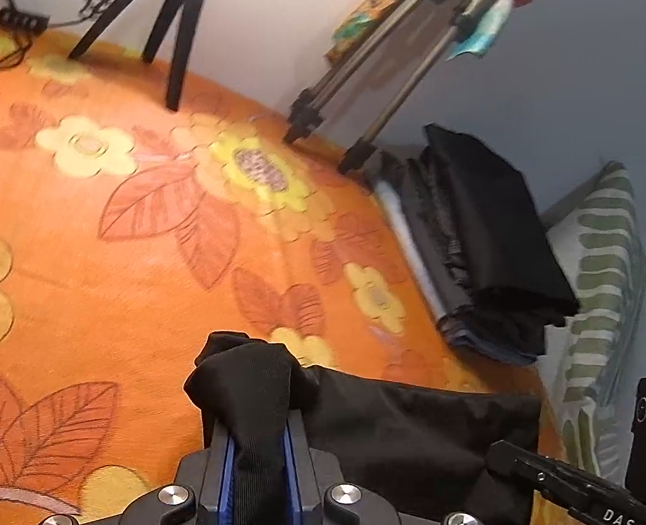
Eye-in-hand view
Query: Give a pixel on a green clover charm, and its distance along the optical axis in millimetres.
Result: No green clover charm in this image.
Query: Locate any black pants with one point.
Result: column 397, row 439
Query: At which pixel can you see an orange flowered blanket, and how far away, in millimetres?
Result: column 31, row 258, 140 mm
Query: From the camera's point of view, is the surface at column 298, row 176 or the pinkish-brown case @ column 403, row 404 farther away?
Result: No pinkish-brown case in this image.
